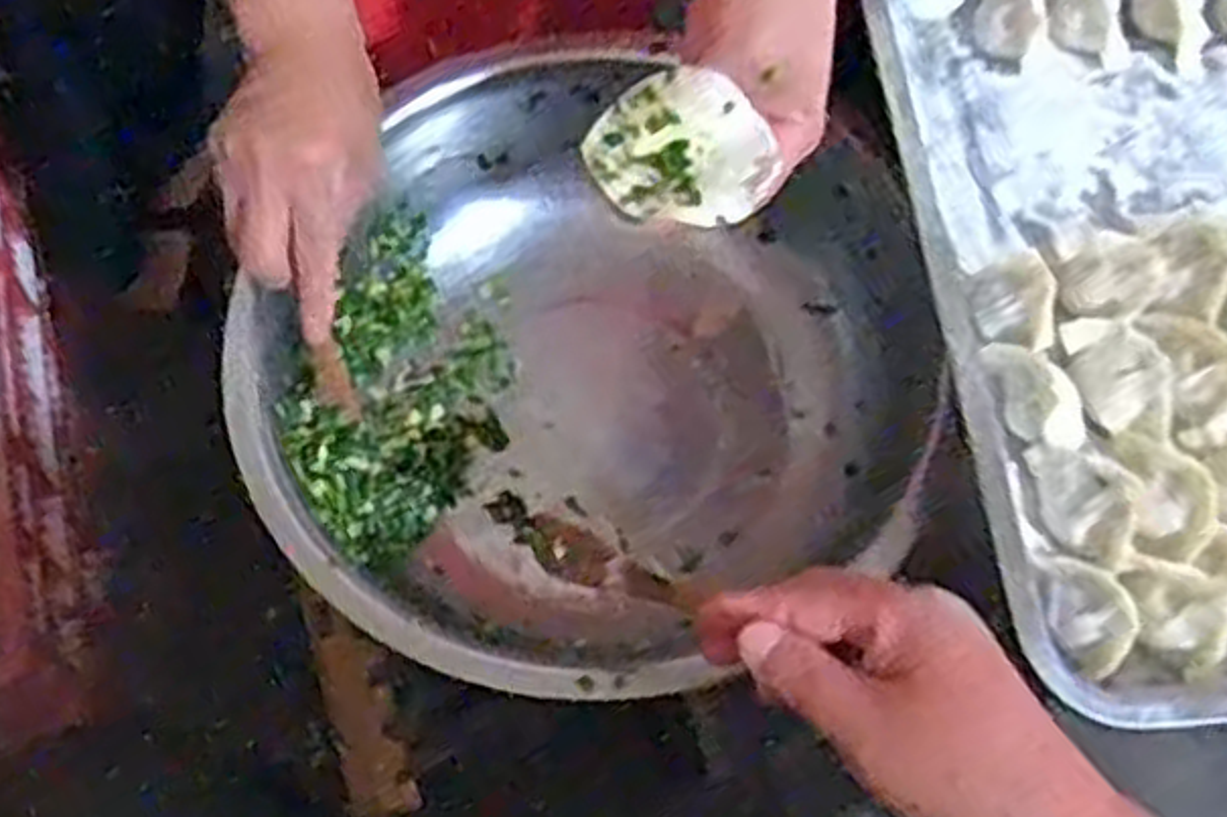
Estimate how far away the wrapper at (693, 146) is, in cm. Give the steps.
Opposite edges: (580, 149), (780, 149)
Real size ~ 8.5 cm
Size in pixels = 780 - 580 = 200 px
Focal length ~ 1300 px
Distance from the camera = focal length * real size / size in pixels = 1300 * 8.5 / 200 = 55.2 cm
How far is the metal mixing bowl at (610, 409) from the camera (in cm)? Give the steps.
Opposite edges: (219, 377), (949, 377)
Real size ~ 37.3 cm
Size in pixels = 949 - 219 = 730 px
Distance from the camera = focal length * real size / size in pixels = 1300 * 37.3 / 730 = 66.4 cm
